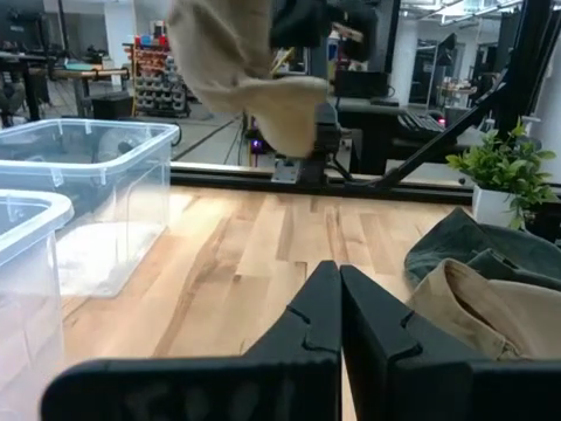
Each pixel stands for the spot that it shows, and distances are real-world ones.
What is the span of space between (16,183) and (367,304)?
392 mm

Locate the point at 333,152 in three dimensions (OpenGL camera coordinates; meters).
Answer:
(0.102, 0.110, -0.714)

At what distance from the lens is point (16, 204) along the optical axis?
0.268 m

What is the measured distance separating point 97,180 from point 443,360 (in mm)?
378

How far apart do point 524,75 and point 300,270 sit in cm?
52.6

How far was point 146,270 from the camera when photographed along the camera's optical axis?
1.268 ft

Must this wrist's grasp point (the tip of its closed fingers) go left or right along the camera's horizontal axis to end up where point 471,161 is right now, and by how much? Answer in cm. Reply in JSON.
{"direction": "right", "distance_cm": 27.8}

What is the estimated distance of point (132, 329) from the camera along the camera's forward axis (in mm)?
310

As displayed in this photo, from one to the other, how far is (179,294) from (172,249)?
0.074m

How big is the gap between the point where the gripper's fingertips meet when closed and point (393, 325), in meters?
0.041

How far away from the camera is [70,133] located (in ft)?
1.769

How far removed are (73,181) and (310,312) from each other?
0.362 metres

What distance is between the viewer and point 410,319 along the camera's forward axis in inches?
2.76

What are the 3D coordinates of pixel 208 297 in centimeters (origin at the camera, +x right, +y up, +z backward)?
(-6.5, -8.0, -35.3)

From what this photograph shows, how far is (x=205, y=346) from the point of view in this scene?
11.22 inches

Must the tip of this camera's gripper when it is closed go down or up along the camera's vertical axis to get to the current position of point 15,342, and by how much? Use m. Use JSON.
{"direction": "down", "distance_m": 0.059}

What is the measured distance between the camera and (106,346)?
0.290 m

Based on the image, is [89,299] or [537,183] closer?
[89,299]

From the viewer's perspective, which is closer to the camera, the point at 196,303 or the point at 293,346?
the point at 293,346

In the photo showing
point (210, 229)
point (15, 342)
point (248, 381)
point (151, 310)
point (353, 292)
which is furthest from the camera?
point (210, 229)

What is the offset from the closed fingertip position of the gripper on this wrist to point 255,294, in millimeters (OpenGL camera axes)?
(-41, -58, -250)

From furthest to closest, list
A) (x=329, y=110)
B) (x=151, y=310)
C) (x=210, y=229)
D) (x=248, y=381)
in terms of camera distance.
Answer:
(x=329, y=110) > (x=210, y=229) > (x=151, y=310) > (x=248, y=381)

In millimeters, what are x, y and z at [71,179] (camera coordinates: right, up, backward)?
(-195, 29, -368)

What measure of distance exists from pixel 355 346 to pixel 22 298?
0.231 meters

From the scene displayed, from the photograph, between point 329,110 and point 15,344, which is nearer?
point 15,344

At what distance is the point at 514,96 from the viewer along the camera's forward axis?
615mm

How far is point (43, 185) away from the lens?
37.0 cm
